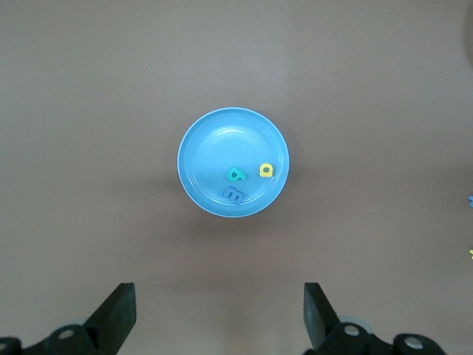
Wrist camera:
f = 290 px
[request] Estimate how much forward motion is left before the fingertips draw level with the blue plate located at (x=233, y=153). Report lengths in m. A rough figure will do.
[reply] 0.37 meters
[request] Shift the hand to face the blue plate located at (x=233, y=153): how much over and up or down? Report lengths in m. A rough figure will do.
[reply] 0.00 meters right and 0.08 meters up
